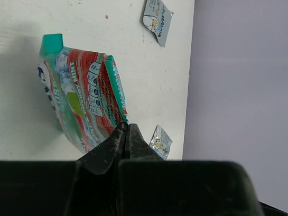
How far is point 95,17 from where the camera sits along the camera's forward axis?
12.10 inches

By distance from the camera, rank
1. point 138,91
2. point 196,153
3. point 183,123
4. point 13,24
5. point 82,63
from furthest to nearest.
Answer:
point 196,153 → point 183,123 → point 138,91 → point 13,24 → point 82,63

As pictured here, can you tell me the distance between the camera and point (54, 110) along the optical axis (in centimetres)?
25.6

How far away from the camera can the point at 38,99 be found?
24.8cm

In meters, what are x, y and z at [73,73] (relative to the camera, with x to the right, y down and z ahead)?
(-0.061, -0.030, 0.176)

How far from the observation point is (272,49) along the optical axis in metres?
0.59

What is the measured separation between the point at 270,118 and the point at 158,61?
1.246ft

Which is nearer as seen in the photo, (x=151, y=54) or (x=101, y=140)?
(x=101, y=140)

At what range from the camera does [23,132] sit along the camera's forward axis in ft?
0.78

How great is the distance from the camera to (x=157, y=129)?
1.724ft

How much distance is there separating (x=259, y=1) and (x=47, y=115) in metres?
0.65

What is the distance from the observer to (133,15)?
385mm

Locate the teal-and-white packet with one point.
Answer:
(84, 100)

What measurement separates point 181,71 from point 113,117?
0.50m

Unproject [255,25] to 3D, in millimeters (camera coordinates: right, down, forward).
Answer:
(327, -239, 609)

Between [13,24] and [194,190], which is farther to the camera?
[13,24]

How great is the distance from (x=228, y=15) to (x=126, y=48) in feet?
1.43

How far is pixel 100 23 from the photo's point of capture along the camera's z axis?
0.32 m
